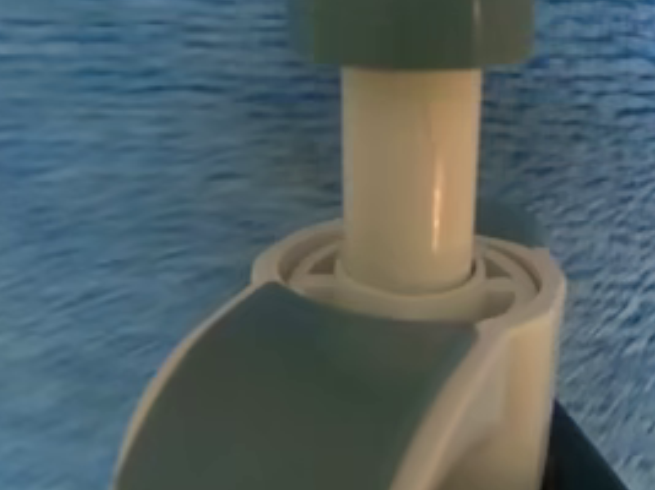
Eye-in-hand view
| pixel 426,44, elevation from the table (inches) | 1.7 |
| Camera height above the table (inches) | 4.6 |
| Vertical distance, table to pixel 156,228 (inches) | 0.0 |
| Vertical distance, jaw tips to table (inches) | 1.5 |
